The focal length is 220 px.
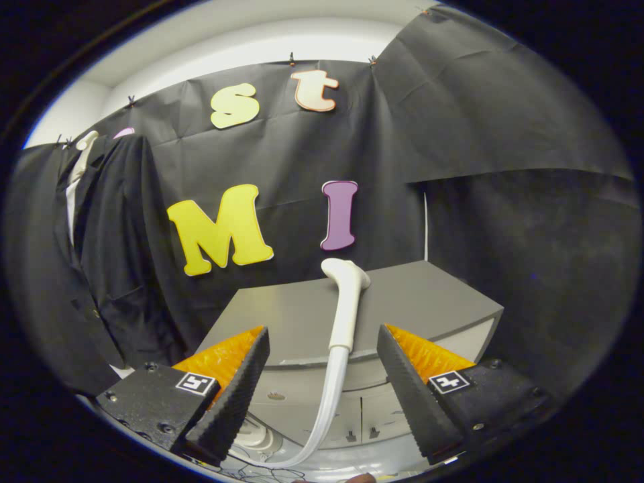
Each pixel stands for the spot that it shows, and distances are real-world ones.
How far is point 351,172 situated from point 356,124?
0.734 ft

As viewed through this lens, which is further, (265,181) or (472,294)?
(265,181)

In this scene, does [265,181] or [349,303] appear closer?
[349,303]

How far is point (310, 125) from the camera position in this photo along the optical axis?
67.3 cm

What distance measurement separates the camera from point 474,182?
1.490 feet

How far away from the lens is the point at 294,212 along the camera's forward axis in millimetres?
755

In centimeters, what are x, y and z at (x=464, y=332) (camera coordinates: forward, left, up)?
(24.2, -21.3, -15.5)

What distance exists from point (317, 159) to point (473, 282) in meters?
0.704

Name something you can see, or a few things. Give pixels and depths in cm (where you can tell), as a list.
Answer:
- hanger (85, 144)
- dark jacket (112, 268)
- black cloth wall (494, 134)
- grey cabinet (427, 302): 33.5 cm

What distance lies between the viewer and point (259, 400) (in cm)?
24.8

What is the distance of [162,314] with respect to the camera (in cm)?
62.6

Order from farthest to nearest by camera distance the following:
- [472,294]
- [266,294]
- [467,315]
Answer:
[266,294] → [472,294] → [467,315]

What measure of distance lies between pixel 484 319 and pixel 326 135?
77.9 cm

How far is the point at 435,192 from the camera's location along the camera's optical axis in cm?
64.8

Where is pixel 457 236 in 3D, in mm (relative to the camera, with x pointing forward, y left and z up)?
(582, -425, 20)

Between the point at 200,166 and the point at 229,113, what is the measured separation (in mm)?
264

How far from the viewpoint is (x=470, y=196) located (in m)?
0.488

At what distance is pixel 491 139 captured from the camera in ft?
0.984
